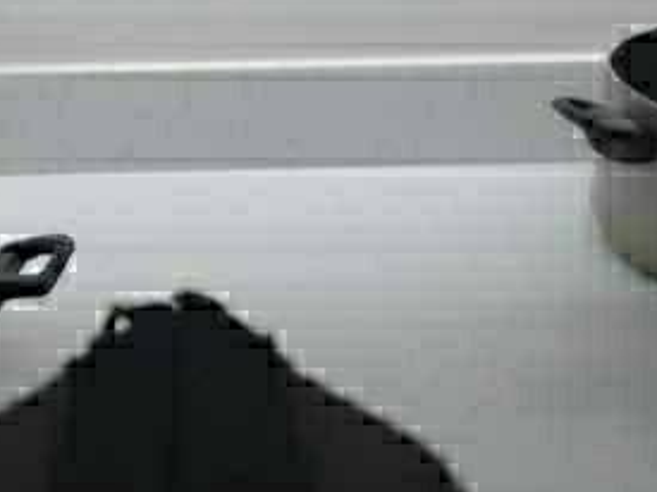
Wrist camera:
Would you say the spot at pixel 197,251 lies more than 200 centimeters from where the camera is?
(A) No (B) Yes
(A)
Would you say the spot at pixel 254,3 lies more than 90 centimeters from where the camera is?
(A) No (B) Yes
(B)
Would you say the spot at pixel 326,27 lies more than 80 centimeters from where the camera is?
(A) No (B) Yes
(B)
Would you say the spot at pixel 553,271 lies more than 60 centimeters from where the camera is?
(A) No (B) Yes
(B)
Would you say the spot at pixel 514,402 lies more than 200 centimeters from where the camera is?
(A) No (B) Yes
(A)
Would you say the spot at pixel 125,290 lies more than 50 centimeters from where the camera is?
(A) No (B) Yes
(B)
